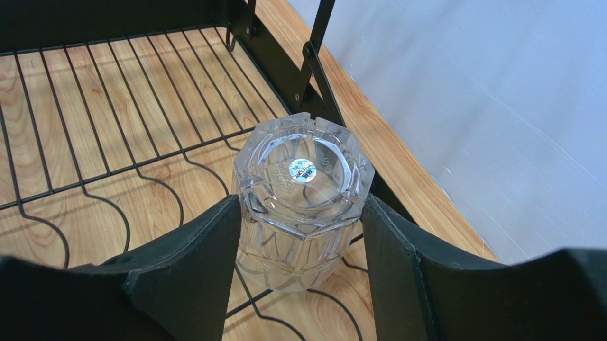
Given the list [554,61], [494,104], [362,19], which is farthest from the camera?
[362,19]

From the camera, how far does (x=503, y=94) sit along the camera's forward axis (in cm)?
23.0

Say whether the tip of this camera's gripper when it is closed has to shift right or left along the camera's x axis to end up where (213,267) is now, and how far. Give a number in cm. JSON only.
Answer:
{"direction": "left", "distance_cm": 3.0}

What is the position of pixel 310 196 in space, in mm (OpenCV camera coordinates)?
(5, 12, 139)

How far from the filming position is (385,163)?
0.312 m

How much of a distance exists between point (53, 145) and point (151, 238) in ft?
0.386

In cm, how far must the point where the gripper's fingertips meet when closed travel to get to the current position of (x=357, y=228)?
11.0

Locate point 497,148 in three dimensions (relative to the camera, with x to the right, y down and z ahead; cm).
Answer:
(16.2, -1.7, 24.8)

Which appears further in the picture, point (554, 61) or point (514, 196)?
point (514, 196)

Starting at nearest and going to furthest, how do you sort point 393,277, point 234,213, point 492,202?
point 393,277 < point 234,213 < point 492,202

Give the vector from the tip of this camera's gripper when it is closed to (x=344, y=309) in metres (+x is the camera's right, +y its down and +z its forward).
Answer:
(0.034, 0.087, 0.075)

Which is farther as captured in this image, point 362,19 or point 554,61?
point 362,19

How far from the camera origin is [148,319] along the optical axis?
6.5 centimetres

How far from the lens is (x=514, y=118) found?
229 mm

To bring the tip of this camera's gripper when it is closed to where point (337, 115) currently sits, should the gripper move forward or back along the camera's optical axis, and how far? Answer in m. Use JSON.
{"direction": "forward", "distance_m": 0.069}

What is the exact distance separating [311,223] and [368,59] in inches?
10.25

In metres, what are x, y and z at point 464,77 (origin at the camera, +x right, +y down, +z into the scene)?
(0.137, -0.076, 0.252)

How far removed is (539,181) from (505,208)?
3.8 cm

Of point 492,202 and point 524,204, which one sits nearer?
point 524,204

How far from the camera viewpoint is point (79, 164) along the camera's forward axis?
243 mm

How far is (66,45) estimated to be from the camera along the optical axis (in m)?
0.276

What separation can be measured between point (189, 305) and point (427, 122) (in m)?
0.277

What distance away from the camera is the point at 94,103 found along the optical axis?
0.910 ft

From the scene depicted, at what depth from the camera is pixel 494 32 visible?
0.222 metres

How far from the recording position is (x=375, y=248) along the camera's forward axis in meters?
0.118

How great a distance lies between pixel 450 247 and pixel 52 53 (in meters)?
0.381

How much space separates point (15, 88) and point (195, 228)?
0.939ft
